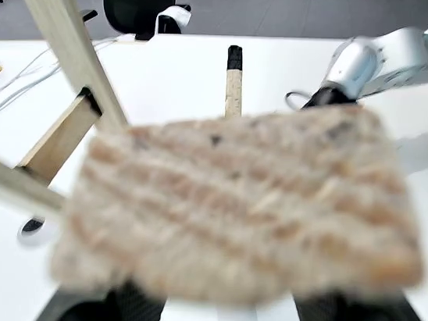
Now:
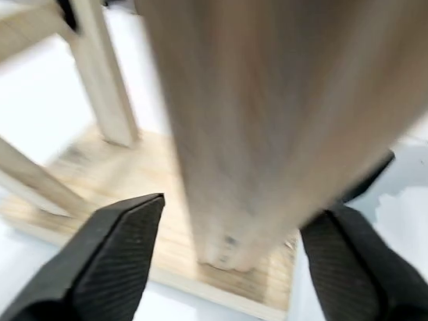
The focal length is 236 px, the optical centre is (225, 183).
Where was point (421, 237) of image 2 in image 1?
hidden
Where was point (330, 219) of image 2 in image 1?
on the gripper
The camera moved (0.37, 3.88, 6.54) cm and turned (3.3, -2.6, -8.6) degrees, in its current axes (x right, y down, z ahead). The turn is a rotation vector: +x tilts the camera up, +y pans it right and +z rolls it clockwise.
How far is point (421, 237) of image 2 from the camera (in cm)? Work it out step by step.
Match in image 1: hidden, so can't triangulate
Depth ≈ 21.5 cm
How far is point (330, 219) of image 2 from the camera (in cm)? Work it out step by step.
Match in image 1: it moves with the camera, so can't triangulate
Depth ≈ 6.9 cm
